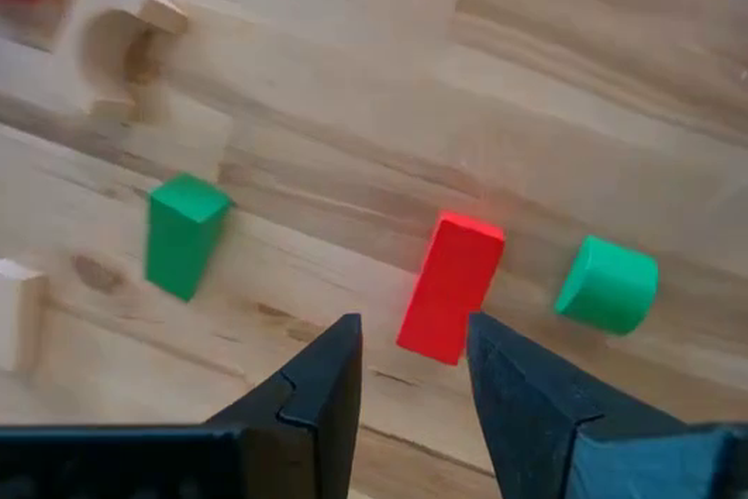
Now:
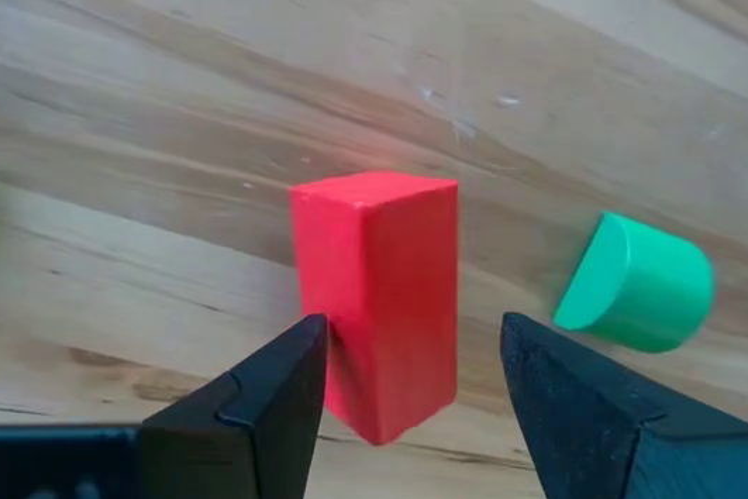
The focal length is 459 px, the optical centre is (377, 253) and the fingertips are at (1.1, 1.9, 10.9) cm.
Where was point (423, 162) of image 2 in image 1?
[470, 205]
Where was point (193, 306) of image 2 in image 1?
[327, 284]
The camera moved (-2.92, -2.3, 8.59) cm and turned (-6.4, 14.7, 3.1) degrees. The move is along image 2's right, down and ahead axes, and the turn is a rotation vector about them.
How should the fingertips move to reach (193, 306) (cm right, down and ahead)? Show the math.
Match in image 1: (327, 284)
Lens distortion: small
Without the rotation = (327, 284) rotated by (6.4, -14.7, -3.1) degrees = (202, 239)
Disparity in y = 239 - 306 = -67 px
Pixels from centre = 239 - 253 = -14 px
Depth = (focal length * move down - pixels from centre * move ahead) / disparity = (459 * (-2.3) - (-14) * 8.59) / (-67) = (-1055.7 - (-120.26)) / (-67) = -935.44 / (-67) = 14.0 cm
Right of the camera = (x - centre x) * depth / focal length = (193 - 377) * 14.0 / 459 = -5.6 cm
Down from the camera = (y - centre y) * depth / focal length = (306 - 253) * 14.0 / 459 = 1.6 cm
From the fingertips = (right, down, depth) - fingertips = (-5.6, 1.6, 14.0) - (1.1, 1.9, 10.9) = (-6.7, -0.3, 3.1) cm
Would closing now pinch that exact spot? no
